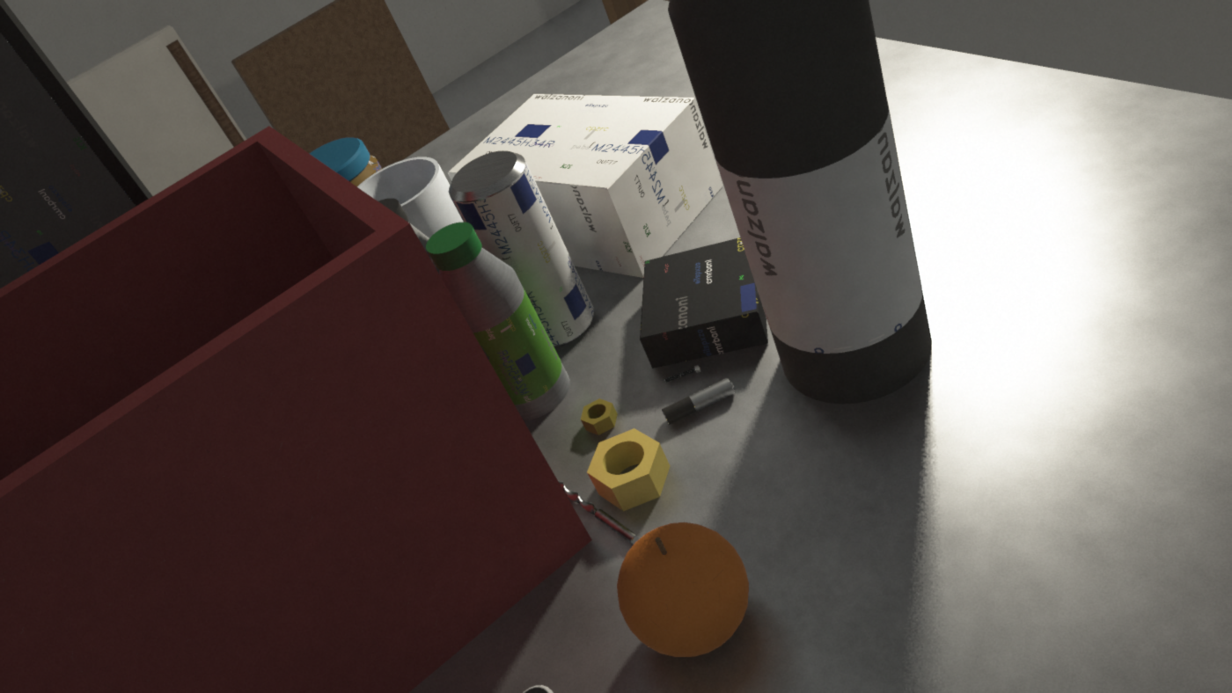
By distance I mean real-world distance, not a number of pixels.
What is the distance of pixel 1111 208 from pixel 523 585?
0.418 meters

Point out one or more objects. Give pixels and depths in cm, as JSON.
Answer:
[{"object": "can", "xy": [524, 239], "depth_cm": 62.5}, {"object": "box", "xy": [612, 171], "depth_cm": 67.6}]

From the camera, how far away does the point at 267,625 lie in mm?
445

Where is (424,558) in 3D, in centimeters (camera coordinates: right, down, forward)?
(-9.4, 10.4, 48.1)

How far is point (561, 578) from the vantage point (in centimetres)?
53.1

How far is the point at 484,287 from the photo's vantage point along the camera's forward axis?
57.9 centimetres

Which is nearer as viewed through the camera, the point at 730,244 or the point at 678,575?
the point at 678,575

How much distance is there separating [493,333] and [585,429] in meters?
0.083

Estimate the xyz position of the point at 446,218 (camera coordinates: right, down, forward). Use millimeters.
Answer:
(-124, -93, 716)

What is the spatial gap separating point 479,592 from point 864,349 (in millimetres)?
241

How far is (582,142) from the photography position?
2.379 feet

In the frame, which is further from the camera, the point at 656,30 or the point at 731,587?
the point at 656,30

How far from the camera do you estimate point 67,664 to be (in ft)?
1.304

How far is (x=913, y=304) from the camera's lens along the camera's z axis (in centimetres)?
52.7

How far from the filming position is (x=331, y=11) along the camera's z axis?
2.248 metres

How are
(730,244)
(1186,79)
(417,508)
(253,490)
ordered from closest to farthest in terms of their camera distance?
(253,490), (417,508), (730,244), (1186,79)

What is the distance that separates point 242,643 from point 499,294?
9.39 inches

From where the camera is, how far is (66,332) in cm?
52.8
